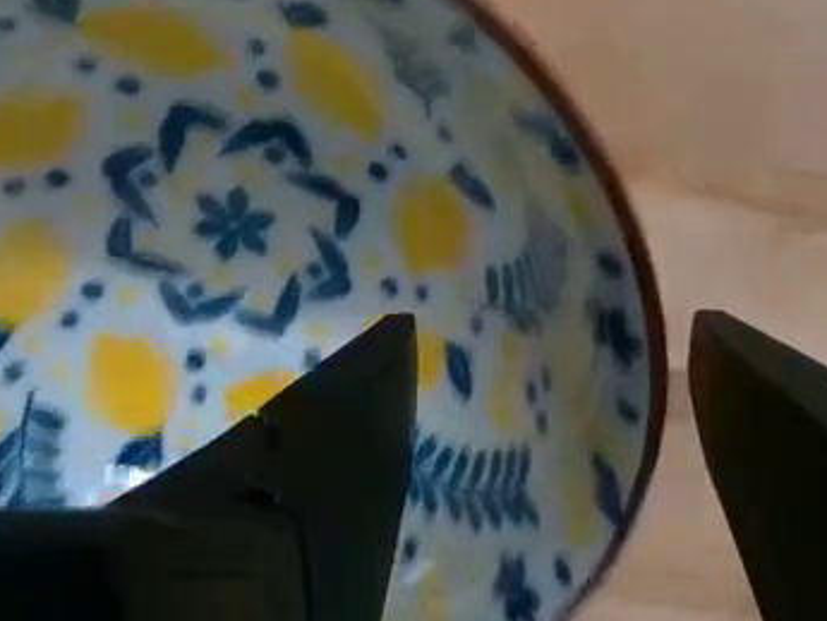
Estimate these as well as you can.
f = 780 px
the cream blue-and-yellow floral bowl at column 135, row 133 left-right relation to gripper = left
fingertip approach distance the cream blue-and-yellow floral bowl (mm) = 30
